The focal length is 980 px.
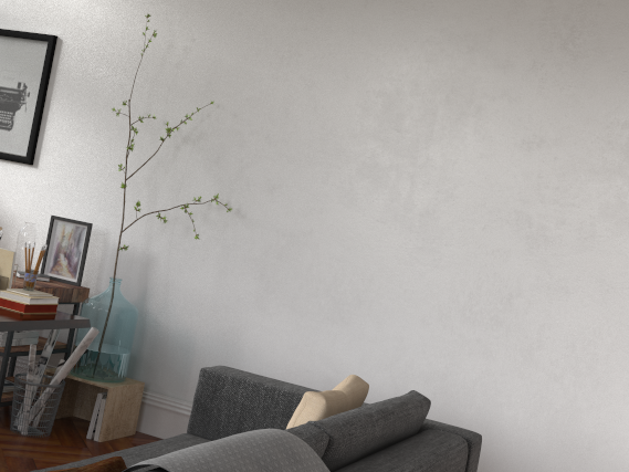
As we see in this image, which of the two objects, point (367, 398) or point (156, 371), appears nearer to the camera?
point (367, 398)

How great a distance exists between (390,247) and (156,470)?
3.19m

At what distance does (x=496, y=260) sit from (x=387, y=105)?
1.01m

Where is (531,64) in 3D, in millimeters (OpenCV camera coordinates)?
(1093, -865, 4932)

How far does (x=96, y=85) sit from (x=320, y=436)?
146 inches

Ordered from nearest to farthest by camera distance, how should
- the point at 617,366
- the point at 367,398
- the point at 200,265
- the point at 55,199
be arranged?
the point at 617,366
the point at 367,398
the point at 200,265
the point at 55,199

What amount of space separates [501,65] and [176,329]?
91.4 inches

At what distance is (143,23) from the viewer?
19.1 ft

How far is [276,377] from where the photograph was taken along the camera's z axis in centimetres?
535

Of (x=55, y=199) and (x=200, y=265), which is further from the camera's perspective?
(x=55, y=199)

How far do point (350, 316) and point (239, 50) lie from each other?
1.65 meters

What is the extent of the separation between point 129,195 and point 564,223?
8.25 feet

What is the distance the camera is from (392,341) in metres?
5.12

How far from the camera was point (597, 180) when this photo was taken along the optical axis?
4.78 metres

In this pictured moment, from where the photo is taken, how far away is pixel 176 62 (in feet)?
18.7

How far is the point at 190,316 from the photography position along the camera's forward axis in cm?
557

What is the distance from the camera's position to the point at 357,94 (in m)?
5.28

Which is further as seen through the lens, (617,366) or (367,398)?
(367,398)

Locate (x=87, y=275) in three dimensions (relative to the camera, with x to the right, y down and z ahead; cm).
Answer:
(-135, 24, 585)

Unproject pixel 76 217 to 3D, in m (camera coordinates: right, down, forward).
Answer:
(-1.43, -0.11, 5.91)

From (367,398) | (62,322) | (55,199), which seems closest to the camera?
(62,322)

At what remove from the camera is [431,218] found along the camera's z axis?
5080mm

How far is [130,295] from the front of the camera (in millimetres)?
5734
